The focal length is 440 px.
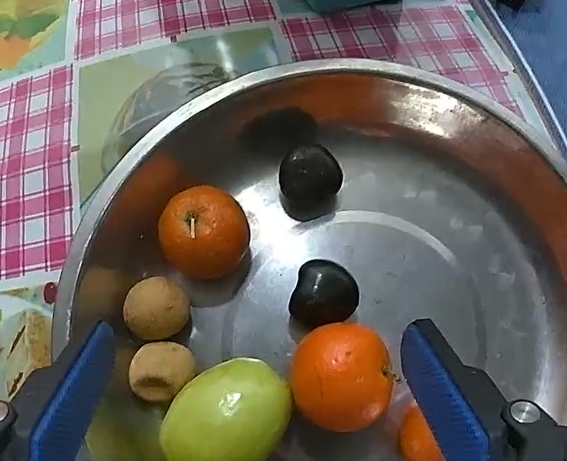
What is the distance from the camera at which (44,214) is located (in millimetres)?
187

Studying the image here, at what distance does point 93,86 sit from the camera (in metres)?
0.21

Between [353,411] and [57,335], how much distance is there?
0.354 ft

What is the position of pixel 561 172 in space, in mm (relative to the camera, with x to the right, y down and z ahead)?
(125, -24, 164)

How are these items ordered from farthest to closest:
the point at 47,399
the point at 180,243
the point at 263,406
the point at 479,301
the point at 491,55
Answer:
the point at 491,55 → the point at 479,301 → the point at 180,243 → the point at 263,406 → the point at 47,399

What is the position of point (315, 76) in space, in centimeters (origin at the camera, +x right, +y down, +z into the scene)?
(1.4, -6.6, 17.7)

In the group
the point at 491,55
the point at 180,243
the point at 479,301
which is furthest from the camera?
the point at 491,55

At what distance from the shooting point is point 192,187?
7.09 inches

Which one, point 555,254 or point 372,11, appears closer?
point 555,254

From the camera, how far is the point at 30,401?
0.230ft

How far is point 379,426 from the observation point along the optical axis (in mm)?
161

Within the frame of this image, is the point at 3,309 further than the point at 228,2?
No

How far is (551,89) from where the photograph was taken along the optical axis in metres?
0.22

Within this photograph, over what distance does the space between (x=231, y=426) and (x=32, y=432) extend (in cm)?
7.7

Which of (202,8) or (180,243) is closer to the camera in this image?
(180,243)

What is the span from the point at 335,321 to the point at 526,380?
0.315 ft

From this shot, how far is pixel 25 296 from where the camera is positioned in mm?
173

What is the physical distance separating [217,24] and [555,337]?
0.24 meters

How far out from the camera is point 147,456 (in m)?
0.14

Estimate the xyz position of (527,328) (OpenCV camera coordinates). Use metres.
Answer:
(0.112, 0.045, 0.172)

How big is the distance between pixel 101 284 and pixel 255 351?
0.220ft

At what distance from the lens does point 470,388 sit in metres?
0.08

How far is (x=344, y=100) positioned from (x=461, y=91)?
0.177ft
